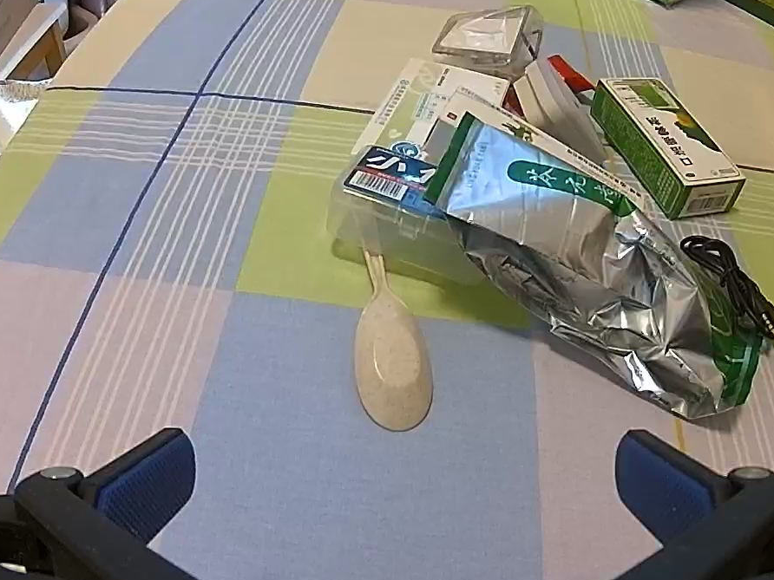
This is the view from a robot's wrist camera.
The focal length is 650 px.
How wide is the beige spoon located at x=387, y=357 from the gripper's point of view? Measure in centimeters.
I'd put it at 3.0cm.
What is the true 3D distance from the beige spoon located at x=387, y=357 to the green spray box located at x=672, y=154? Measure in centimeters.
Around 23.1cm, point to point.
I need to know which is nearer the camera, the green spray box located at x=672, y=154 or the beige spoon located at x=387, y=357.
Looks like the beige spoon.
